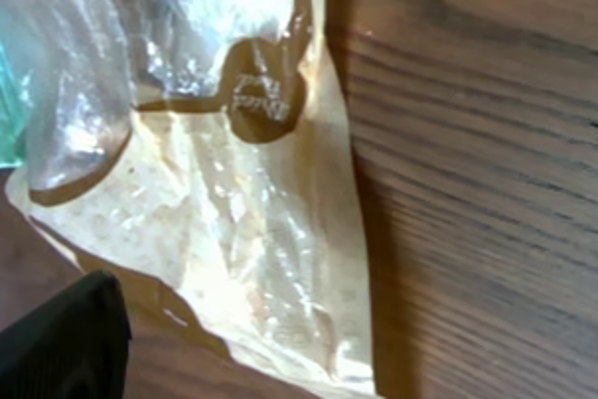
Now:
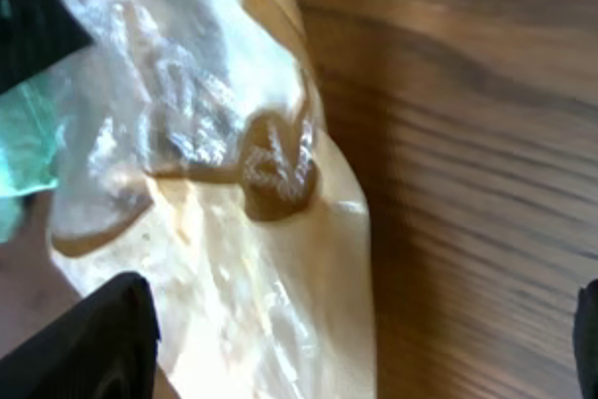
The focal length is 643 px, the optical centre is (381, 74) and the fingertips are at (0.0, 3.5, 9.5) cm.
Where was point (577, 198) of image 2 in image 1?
[540, 131]
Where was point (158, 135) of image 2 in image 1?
[139, 71]
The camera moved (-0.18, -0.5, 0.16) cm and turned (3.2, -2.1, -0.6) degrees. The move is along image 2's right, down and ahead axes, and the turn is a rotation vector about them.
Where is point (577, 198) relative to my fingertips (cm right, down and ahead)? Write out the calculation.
In image 1: (540, 131)
Lens distortion: small
Without the rotation = (540, 131) rotated by (-3.2, 2.1, 0.6) degrees = (566, 170)
Parallax in y = 170 − 198 = -28 px
Pixels from centre = 170 − 74 = 96 px
Depth = (focal length × move down − pixels from centre × move ahead) / parallax = (643 × (-0.5) − 96 × 0.16) / (-28) = (-321.5 − 15.36) / (-28) = -336.86 / (-28) = 12.0 cm
Right of the camera = (x − centre x) × depth / focal length = (577 − 381) × 12.0 / 643 = 3.7 cm
Down from the camera = (y − centre y) × depth / focal length = (198 − 74) × 12.0 / 643 = 2.3 cm
Offset = (right, down, depth) − fingertips = (3.7, 2.3, 12.0) − (0.0, 3.5, 9.5) = (3.7, -1.2, 2.5) cm
Would the fingertips close on that exact spot? no
